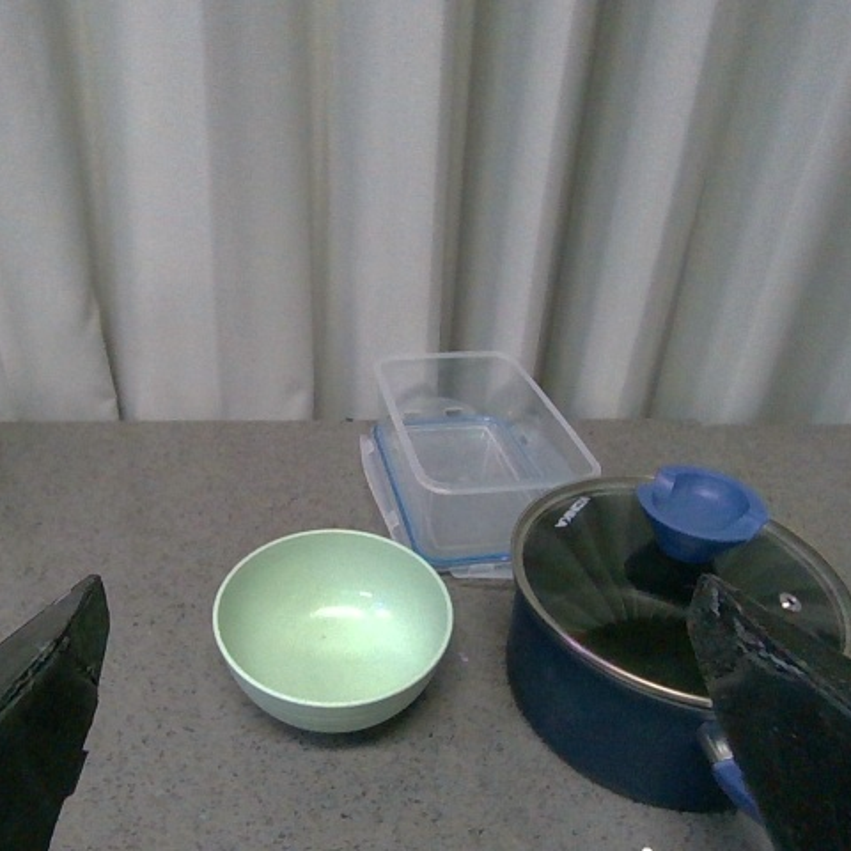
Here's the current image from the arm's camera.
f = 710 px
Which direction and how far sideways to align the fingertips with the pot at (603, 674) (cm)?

right: 11.7

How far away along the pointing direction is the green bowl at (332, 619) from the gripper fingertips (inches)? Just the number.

10.0

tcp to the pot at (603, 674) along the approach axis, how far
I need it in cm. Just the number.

14.6

